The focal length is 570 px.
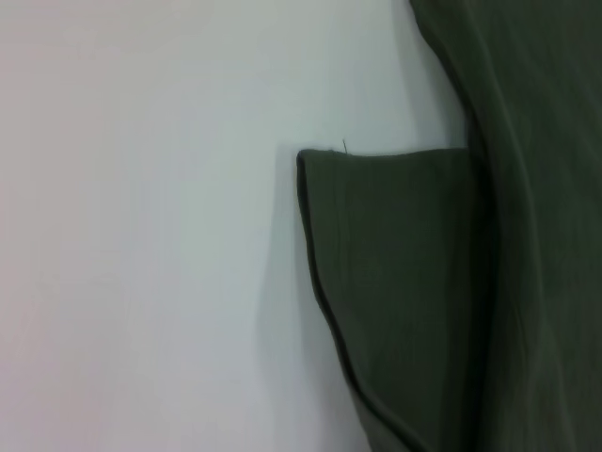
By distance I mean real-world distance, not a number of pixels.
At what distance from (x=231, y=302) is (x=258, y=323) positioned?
0.01 meters

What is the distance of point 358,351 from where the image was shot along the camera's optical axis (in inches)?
8.23

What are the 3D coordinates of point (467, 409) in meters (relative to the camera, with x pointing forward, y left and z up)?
(0.219, -0.066, -0.068)

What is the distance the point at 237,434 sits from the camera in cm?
18.6

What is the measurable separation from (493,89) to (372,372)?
140 millimetres

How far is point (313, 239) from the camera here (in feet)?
0.71

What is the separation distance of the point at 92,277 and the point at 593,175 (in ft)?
0.77

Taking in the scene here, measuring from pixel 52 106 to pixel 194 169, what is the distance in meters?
0.05

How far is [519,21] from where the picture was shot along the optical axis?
11.72 inches

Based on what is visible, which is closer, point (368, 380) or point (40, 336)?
point (40, 336)

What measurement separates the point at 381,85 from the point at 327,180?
2.27 inches

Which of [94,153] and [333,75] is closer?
[94,153]

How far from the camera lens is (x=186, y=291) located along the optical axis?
0.19m

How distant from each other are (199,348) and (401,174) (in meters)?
0.11

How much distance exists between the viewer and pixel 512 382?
0.22 meters

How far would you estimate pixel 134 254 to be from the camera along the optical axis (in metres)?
0.19

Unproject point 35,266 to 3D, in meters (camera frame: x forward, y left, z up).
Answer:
(0.179, 0.080, -0.011)

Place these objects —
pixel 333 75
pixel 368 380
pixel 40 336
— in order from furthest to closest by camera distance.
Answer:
pixel 333 75 > pixel 368 380 > pixel 40 336

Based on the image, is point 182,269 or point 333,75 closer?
point 182,269

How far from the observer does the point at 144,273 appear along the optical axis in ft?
0.62

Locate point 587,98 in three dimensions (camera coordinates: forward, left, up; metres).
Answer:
(0.298, -0.151, 0.068)

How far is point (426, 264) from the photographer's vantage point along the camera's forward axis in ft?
0.76

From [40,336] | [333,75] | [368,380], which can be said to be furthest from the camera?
[333,75]
